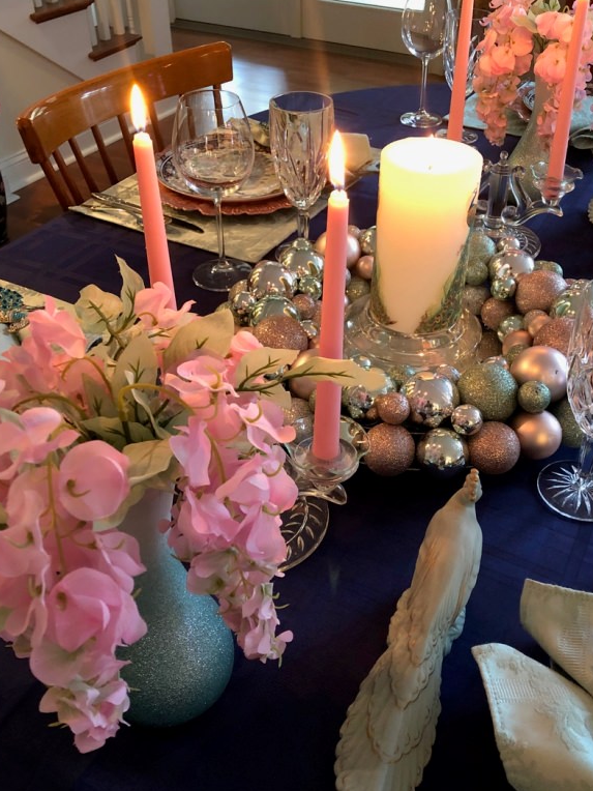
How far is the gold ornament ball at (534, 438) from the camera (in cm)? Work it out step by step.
Edge pixels: (513, 429), (561, 429)
Real size ≈ 4.3 cm
Size in the image = 561 - 513 = 48 px
Focal length ≈ 780 px
Depth = focal length · real size / size in the image = 780 · 4.3 / 48 = 69.9 cm
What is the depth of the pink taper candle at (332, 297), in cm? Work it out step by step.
Edge pixels: (338, 132), (324, 461)
Real size ≈ 21.0 cm
Size in the image = √((338 - 324)² + (461 - 132)²) = 329 px
Depth = focal length · real size / size in the image = 780 · 21.0 / 329 = 49.8 cm
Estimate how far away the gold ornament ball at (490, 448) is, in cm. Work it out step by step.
Edge pixels: (493, 421), (493, 475)
Real size ≈ 4.7 cm
Size in the image = 475 - 421 = 54 px
Depth = focal length · real size / size in the image = 780 · 4.7 / 54 = 67.9 cm
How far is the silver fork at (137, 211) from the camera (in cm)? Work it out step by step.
Edge pixels: (92, 198), (203, 233)
Real size ≈ 16.2 cm
Size in the image = √((203 - 92)² + (233 - 198)²) = 116 px
Depth = focal length · real size / size in the image = 780 · 16.2 / 116 = 108.9 cm
